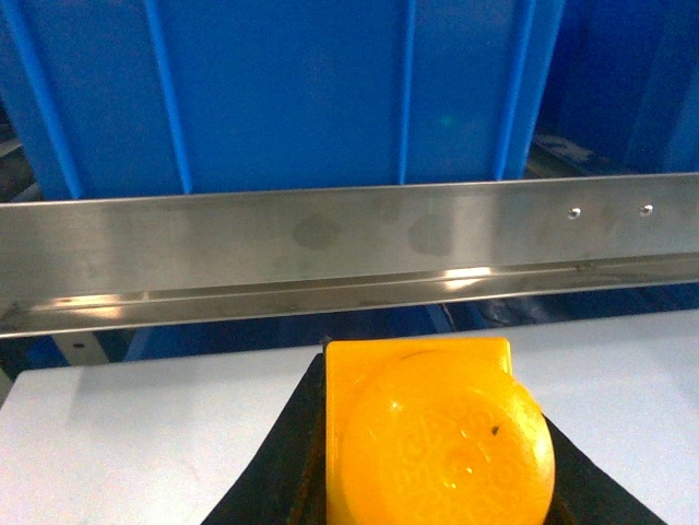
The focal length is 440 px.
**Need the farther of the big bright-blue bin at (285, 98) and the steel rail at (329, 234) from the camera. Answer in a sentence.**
For the big bright-blue bin at (285, 98) versus the steel rail at (329, 234), the deeper object is the steel rail.

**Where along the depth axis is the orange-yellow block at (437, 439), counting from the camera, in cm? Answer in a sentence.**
The z-distance from the camera to the orange-yellow block at (437, 439) is 6.1 cm.

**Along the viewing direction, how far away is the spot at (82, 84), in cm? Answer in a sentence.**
The spot at (82, 84) sits 24.0 cm from the camera.

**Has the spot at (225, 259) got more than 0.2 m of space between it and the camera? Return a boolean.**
true

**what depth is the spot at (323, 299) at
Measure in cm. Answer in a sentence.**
In camera coordinates, the spot at (323, 299) has a depth of 32.2 cm.

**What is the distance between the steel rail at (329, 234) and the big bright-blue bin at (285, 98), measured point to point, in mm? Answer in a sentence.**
The Euclidean distance from the steel rail at (329, 234) to the big bright-blue bin at (285, 98) measures 89 mm.

